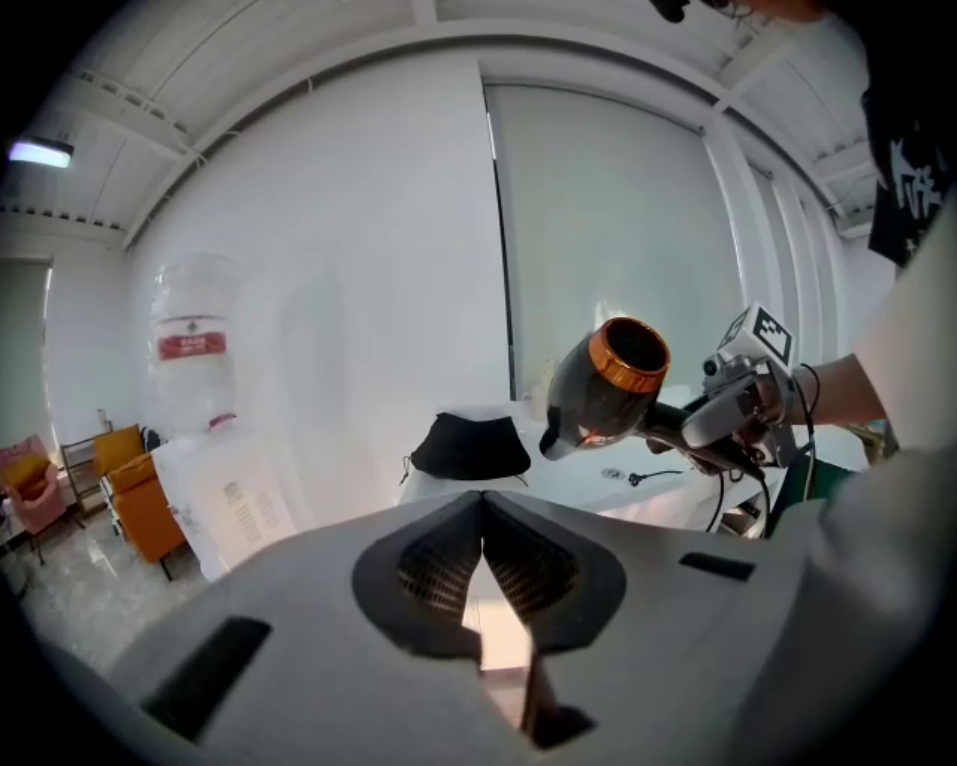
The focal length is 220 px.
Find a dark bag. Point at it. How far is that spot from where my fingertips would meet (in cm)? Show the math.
Where the fingertips would meet: at (496, 485), depth ~ 11.0 cm
Dark bag: at (467, 451), depth ~ 49.3 cm
Ahead = object depth - fingertip depth = 49.3 - 11.0 = 38.3 cm
Right of the fingertips ~ -3.8 cm
Down from the fingertips ~ 10.2 cm
Straight-line distance = sqrt(ahead**2 + right**2 + down**2) = sqrt(38.3**2 + (-3.8)**2 + 10.2**2) = 39.8 cm
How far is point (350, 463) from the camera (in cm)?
75.8
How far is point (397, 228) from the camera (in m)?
0.673
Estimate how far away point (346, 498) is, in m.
0.776
